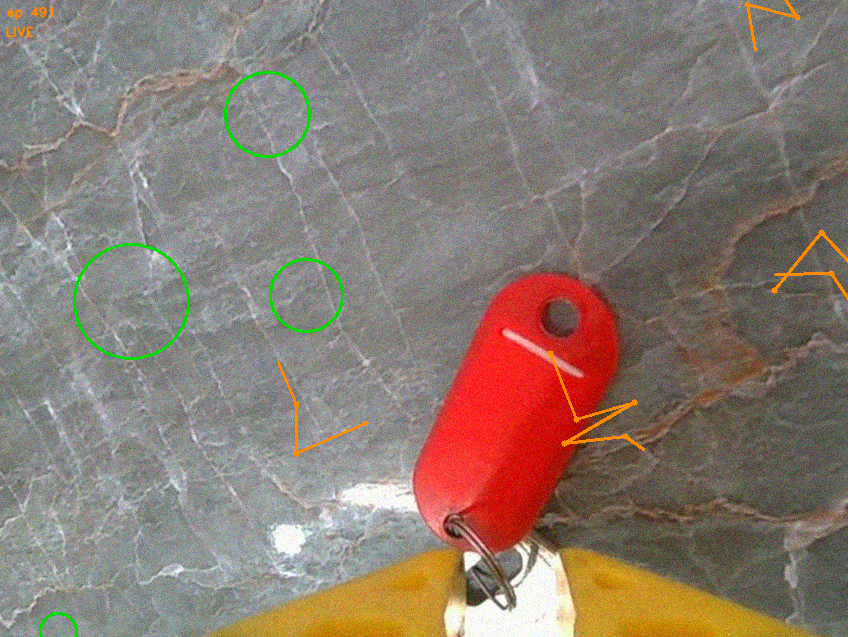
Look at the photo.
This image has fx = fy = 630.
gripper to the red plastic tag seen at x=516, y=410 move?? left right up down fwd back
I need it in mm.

right by 1 millimeter, up by 22 millimeters and forward by 12 millimeters

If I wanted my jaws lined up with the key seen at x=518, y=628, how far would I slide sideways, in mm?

right by 1 millimeter

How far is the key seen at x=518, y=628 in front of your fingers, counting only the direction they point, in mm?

8 millimeters

